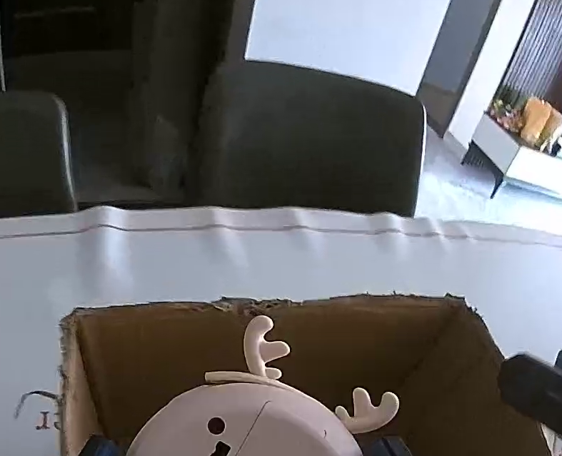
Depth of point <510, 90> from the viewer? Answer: approx. 2.39 m
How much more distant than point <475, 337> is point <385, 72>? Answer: approx. 1.13 m
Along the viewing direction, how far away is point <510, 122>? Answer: approx. 2.31 m
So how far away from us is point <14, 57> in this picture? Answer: approx. 2.56 m
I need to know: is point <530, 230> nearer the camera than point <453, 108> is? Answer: yes
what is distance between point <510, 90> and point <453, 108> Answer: approx. 0.50 m
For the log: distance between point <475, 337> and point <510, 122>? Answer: approx. 2.51 m
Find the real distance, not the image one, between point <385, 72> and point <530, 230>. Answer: approx. 0.86 m
